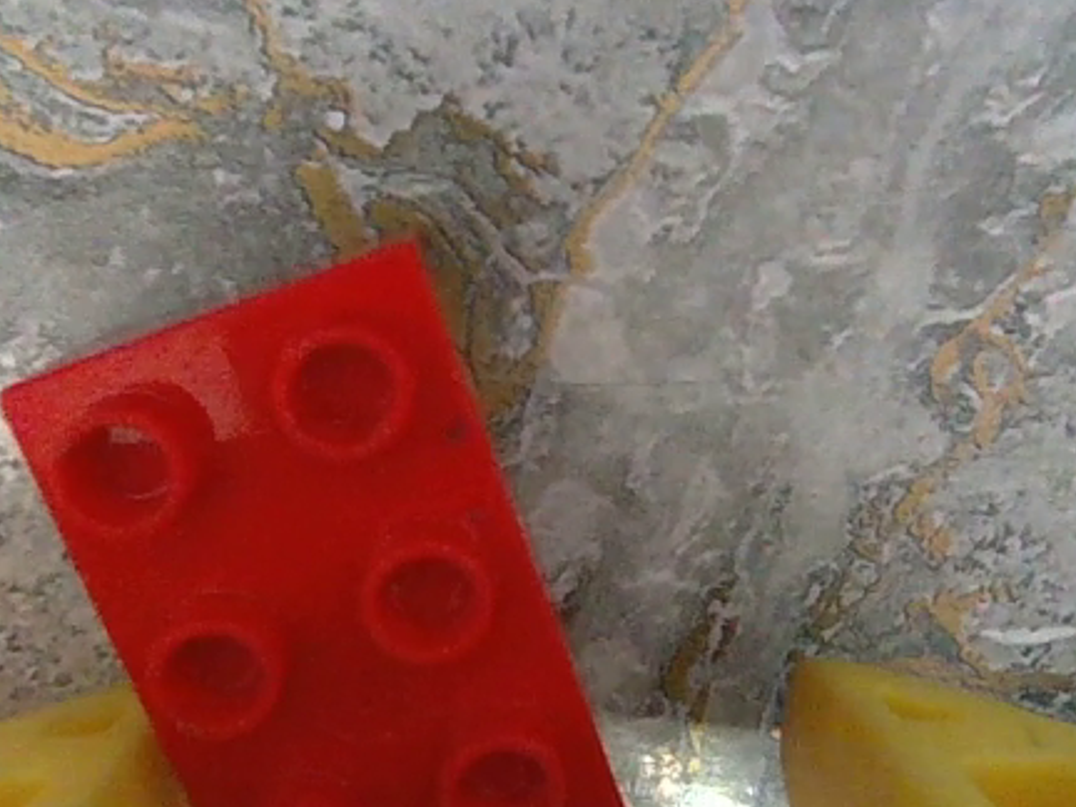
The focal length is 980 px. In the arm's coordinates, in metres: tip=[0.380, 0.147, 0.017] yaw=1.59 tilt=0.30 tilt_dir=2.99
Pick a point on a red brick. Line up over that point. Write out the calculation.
Red brick: at (339, 596)
Where the gripper would land: (505, 713)
Offset right in the image ≈ -0.013 m
Offset up in the image ≈ 0.019 m
Image right, in the arm's axes = (cos(yaw), sin(yaw)) = (cos(1.59), sin(1.59)) = (-0.019, 1.000)
Image up, in the arm's axes = (-sin(yaw), cos(yaw)) = (-1.000, -0.019)
Move = offset right * image right + offset up * image up = -0.013 * (-0.019, 1.000) + 0.019 * (-1.000, -0.019) = (-0.019, -0.013) m
New position = tip + move = (0.380, 0.147) + (-0.019, -0.013) = (0.361, 0.134) m
Length of the move = sqrt((-0.019)^2 + (-0.013)^2) = 0.023 m
Lined up already (within 0.02 m)? 0.023 >= 0.02, so no
